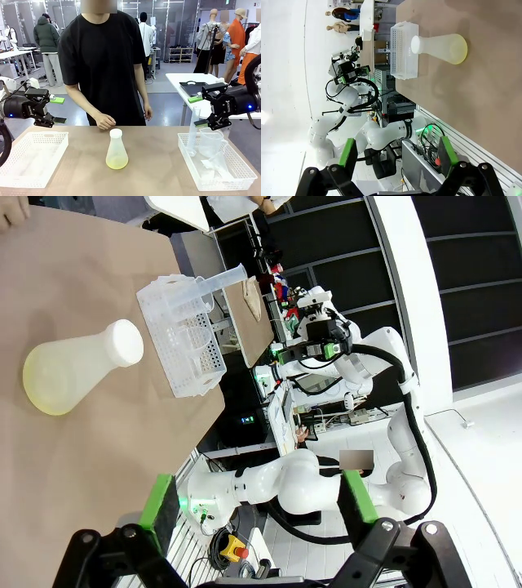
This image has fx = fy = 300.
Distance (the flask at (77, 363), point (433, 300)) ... 16.1 ft
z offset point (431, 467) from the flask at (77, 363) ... 1.2 ft
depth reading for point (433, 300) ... 12.9 ft
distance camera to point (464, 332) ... 13.2 ft
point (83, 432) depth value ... 1.3 ft
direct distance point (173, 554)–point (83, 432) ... 1.7 ft
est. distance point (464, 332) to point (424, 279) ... 3.8 ft
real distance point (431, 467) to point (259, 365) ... 5.0 ft
